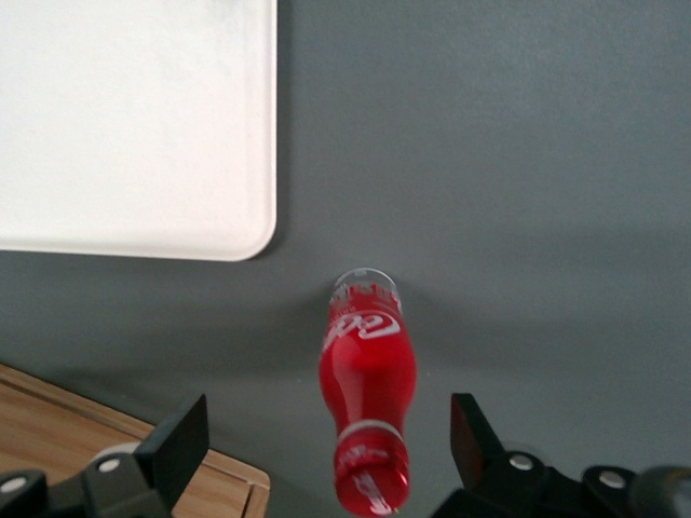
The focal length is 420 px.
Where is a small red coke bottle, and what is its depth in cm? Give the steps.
Location: (368, 358)
Edge pixels: (322, 392), (412, 392)
Apparent span = 412 - 322 = 90 px
Physical span ≈ 4.3 cm
Distance from the camera = focal length * physical span / apparent span = 420 * 4.3 / 90 = 20.1 cm
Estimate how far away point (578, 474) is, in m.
0.36
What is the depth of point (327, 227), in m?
0.30
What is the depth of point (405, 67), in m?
0.28
